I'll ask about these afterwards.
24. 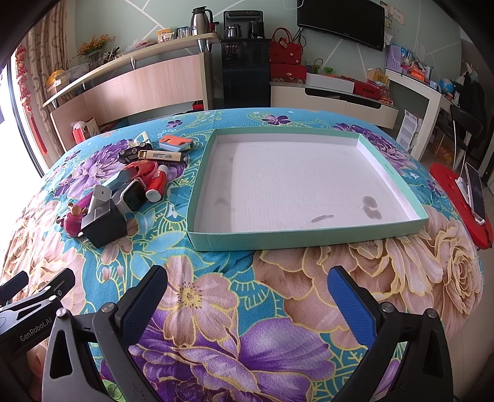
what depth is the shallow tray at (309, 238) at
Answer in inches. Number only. 6.8
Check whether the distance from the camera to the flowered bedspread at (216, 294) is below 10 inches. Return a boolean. true
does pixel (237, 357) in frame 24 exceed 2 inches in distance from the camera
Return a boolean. true
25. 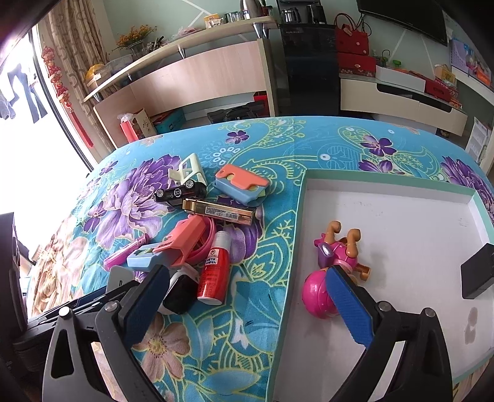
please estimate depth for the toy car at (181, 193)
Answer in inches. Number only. 9.0
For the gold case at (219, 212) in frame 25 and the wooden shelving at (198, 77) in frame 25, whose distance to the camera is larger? wooden shelving
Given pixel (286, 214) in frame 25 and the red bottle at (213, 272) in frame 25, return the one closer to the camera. red bottle at (213, 272) in frame 25
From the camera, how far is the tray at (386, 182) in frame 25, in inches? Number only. 7.1
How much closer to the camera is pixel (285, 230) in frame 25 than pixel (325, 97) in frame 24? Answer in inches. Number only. 39.4
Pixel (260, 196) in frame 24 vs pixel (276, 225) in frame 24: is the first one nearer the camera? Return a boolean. false
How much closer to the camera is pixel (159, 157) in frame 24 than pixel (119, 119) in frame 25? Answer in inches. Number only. 34.0
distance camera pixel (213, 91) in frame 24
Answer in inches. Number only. 51.2
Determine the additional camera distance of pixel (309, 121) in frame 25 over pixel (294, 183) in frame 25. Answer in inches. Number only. 3.2
